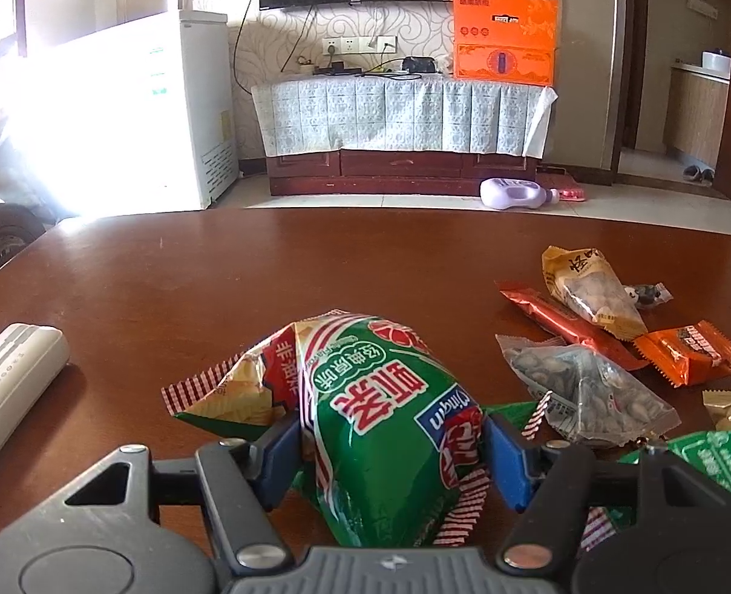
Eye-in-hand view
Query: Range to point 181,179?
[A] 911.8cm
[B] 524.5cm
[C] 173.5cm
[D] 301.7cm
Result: C
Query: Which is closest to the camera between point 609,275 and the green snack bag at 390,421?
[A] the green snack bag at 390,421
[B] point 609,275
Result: A
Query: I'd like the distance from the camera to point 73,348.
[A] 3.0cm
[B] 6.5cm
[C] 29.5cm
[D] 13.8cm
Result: C
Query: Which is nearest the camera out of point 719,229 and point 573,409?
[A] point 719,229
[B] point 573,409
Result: B
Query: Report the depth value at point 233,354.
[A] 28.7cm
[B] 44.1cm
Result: A
